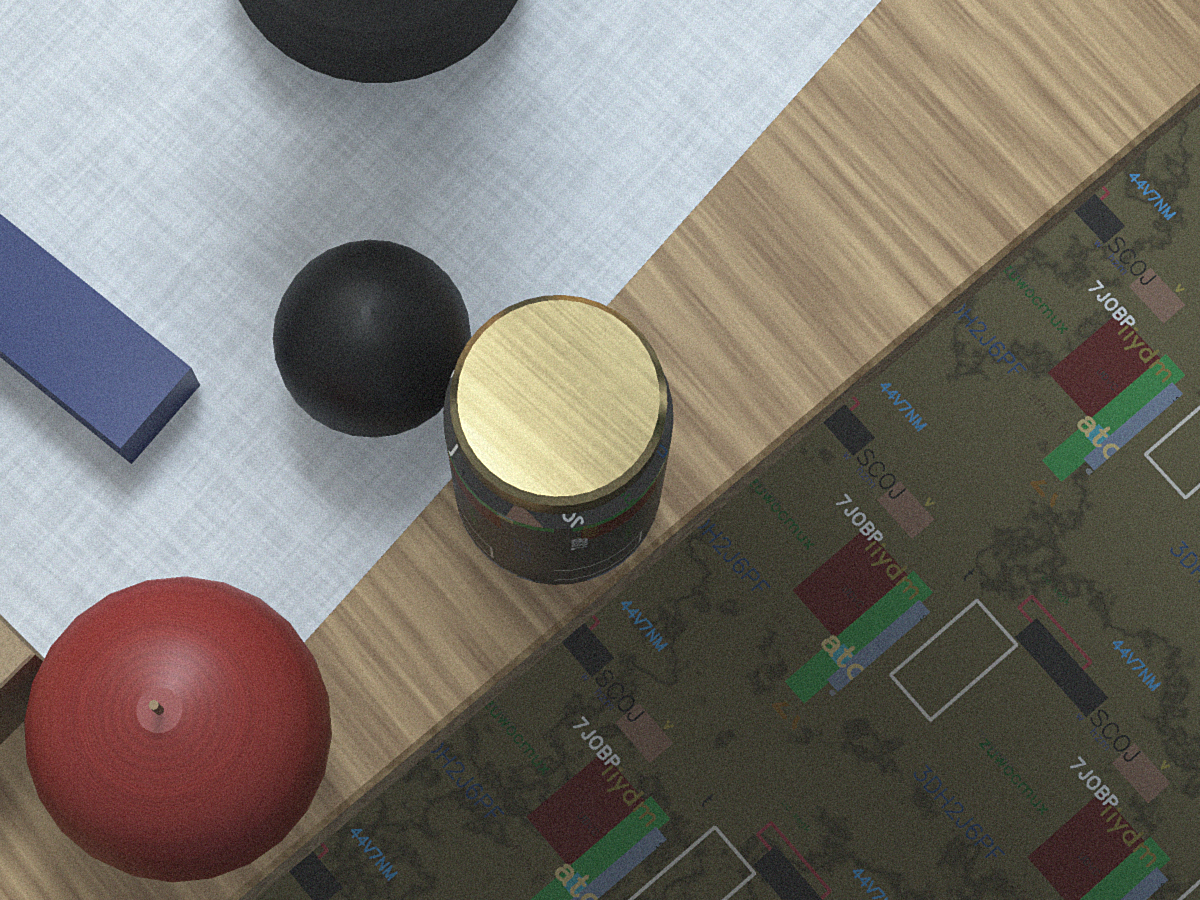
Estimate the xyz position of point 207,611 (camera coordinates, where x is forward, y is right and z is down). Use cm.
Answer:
(71.4, -10.4, 4.3)

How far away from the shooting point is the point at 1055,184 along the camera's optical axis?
0.815 meters

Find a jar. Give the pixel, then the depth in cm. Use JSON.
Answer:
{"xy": [558, 438], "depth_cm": 68.3}

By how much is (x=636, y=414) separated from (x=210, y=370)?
16.9 centimetres

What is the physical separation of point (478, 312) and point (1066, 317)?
3.125 feet

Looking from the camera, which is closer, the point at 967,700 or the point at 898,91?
the point at 898,91

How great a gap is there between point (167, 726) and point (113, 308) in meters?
0.143

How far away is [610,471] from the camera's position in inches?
26.84

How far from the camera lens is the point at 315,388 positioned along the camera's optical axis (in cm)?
75.1

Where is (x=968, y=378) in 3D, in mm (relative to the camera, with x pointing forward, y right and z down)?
(1685, 231, -45)

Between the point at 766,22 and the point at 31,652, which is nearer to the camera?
the point at 31,652

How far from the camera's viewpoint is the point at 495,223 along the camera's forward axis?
809 millimetres

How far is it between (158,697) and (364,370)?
0.360ft

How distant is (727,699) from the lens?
5.371ft

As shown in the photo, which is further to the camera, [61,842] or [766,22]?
[766,22]

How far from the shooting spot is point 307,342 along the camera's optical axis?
748mm

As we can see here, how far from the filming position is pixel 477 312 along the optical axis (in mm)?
803

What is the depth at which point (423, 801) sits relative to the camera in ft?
5.315
